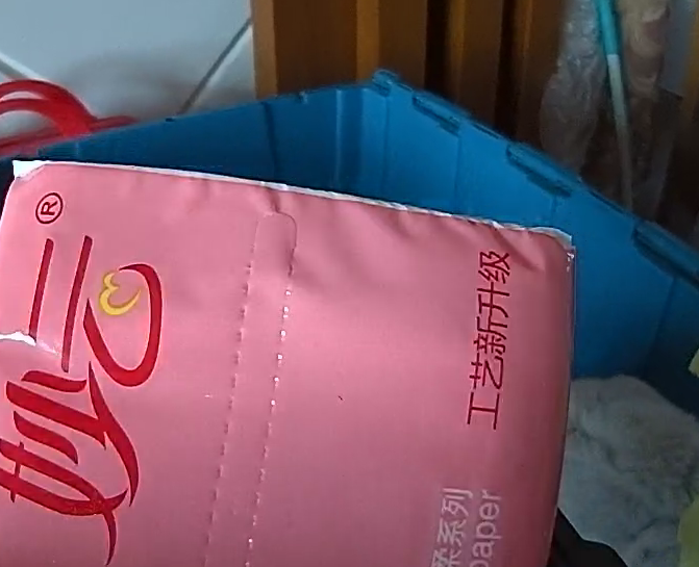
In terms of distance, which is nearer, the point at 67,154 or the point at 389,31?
the point at 67,154

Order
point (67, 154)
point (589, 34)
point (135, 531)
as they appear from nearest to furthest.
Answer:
point (135, 531) < point (67, 154) < point (589, 34)

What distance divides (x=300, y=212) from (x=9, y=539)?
5.9 centimetres

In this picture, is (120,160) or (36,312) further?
(120,160)

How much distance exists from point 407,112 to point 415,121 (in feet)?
0.035

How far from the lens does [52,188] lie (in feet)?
0.272

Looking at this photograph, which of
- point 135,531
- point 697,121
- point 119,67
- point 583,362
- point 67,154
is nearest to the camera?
point 135,531

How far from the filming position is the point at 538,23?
90.1 centimetres

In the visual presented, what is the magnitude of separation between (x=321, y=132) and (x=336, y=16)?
0.267 m

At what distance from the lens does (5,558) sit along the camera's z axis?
0.071 m

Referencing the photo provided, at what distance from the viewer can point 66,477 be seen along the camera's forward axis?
0.074 meters

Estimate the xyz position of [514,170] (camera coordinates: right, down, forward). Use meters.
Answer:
(0.116, -0.078, 0.433)

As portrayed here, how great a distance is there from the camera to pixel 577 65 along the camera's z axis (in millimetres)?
977

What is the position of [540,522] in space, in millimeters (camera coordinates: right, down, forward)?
(26, 32, 80)

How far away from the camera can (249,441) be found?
77mm

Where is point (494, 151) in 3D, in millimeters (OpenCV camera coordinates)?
(105, -94, 446)

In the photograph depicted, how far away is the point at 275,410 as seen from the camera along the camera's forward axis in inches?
3.09

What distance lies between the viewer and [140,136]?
48.4 cm

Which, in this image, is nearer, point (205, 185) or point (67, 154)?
point (205, 185)

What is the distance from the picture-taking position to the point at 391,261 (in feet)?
0.276

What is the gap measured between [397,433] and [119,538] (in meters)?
0.038

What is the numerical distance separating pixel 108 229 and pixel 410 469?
51 millimetres

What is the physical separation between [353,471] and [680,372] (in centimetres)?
32.4
